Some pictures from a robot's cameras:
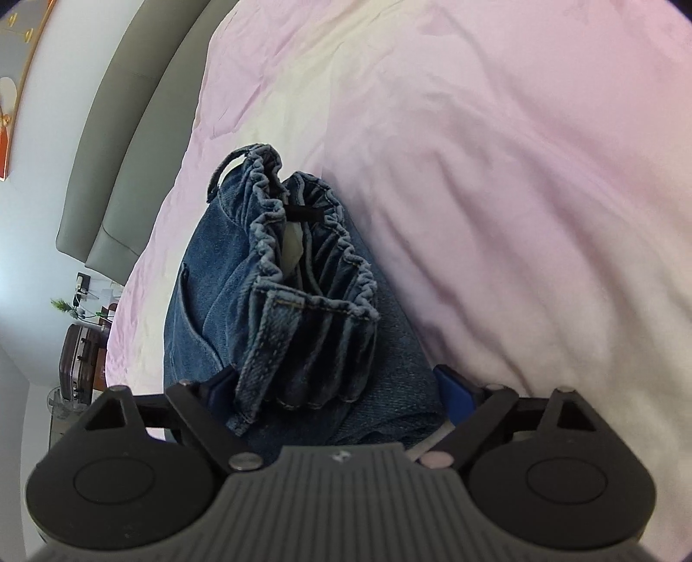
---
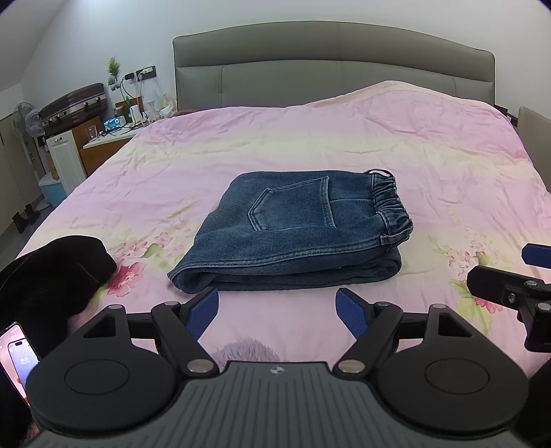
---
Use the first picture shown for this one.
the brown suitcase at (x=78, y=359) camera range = 59.4in
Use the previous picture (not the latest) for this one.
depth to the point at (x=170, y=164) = 35.0in
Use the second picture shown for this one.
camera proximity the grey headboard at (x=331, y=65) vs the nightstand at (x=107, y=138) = the grey headboard
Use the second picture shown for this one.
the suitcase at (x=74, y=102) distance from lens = 46.7in
